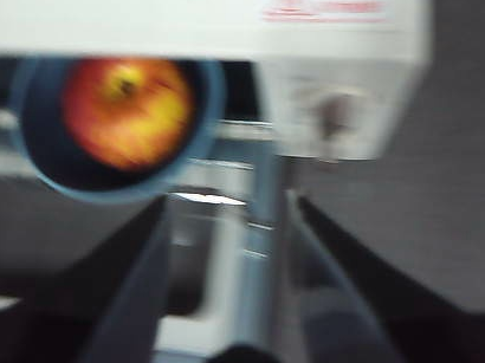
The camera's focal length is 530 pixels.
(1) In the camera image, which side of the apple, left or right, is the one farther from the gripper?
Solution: left
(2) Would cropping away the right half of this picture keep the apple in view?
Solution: yes
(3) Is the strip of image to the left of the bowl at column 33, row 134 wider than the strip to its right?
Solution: no
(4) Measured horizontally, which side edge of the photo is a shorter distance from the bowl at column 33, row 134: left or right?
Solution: left
